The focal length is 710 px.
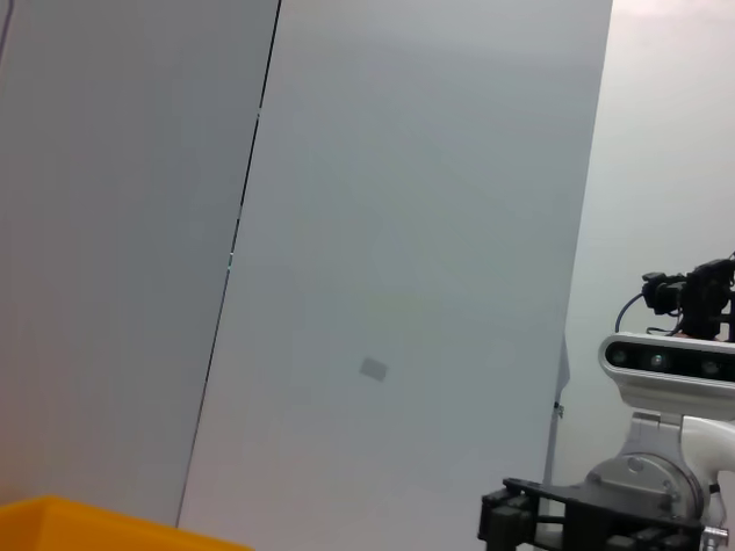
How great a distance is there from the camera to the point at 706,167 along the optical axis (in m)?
2.064

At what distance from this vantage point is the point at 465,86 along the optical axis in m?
0.849

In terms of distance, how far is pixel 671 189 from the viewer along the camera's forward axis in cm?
206.7

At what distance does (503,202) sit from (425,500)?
1.150 feet

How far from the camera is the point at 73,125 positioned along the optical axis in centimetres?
56.2

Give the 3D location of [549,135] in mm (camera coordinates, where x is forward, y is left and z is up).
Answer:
(824, -210, 162)

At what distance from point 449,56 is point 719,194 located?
1.495m

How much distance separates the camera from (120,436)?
27.18 inches

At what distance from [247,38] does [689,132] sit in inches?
65.19

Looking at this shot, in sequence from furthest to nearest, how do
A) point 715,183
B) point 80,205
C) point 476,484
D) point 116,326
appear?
point 715,183 → point 476,484 → point 116,326 → point 80,205

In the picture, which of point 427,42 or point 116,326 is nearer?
point 116,326

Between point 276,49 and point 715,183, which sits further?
point 715,183

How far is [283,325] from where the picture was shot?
2.779 feet

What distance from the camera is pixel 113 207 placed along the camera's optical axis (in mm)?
626

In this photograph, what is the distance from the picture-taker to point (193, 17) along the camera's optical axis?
2.333ft

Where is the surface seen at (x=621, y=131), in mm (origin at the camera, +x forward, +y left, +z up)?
(2112, -748, 425)

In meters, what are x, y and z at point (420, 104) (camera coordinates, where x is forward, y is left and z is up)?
(0.854, -0.064, 0.206)

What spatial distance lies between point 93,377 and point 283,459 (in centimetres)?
27.1

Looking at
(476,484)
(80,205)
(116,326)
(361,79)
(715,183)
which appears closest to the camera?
(80,205)

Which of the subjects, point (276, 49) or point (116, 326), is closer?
point (116, 326)

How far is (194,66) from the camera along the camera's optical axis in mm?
724

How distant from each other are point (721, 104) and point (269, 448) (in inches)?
72.24

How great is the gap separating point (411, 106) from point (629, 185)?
1422 millimetres
